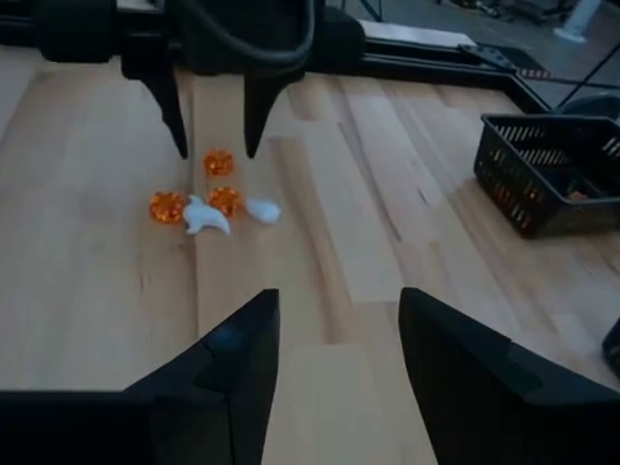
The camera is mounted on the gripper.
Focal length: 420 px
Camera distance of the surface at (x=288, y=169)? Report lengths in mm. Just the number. 342
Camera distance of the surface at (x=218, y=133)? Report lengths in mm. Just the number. 357
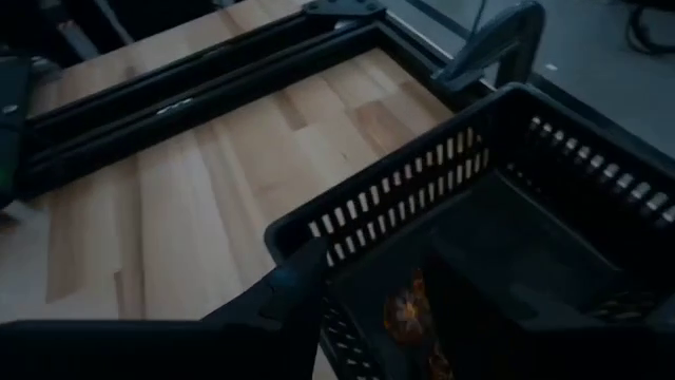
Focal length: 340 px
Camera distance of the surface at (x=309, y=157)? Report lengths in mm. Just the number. 245
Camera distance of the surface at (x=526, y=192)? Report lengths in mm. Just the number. 199
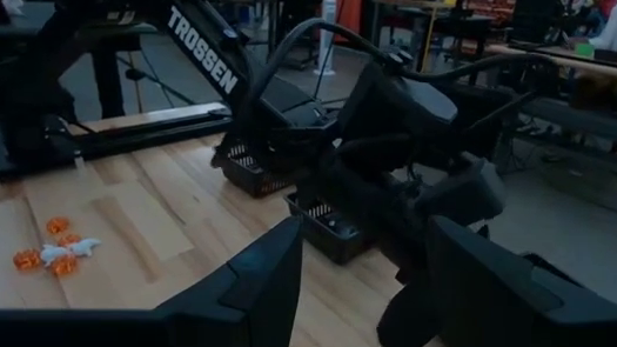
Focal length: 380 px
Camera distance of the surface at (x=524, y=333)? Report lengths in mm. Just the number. 60
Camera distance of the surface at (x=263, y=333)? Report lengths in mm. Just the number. 68
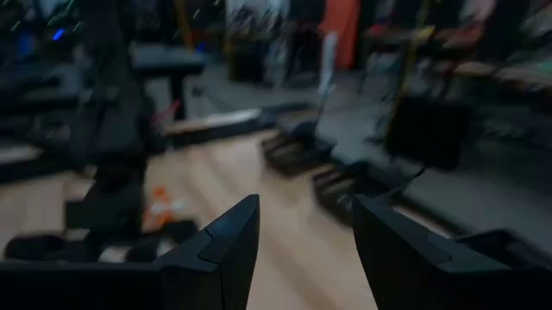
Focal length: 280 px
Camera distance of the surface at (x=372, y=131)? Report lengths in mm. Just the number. 2962
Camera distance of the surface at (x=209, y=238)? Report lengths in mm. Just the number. 69
